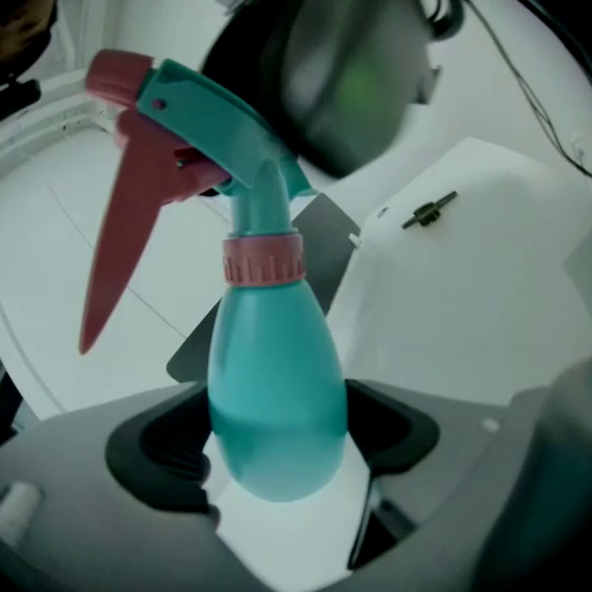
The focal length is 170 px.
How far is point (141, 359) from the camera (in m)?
0.447
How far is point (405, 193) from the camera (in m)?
0.529
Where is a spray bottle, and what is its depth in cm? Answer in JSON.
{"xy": [278, 369], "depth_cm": 7.7}
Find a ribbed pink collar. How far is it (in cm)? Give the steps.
Location: (263, 259)
Endpoints: (261, 235), (265, 286)
Apparent size = sqrt((265 - 261)**2 + (286 - 235)**2) = 51 px
True size ~ 2.3 cm
Depth = focal length * true size / apparent size = 170 * 2.3 / 51 = 7.7 cm
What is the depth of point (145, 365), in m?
0.445
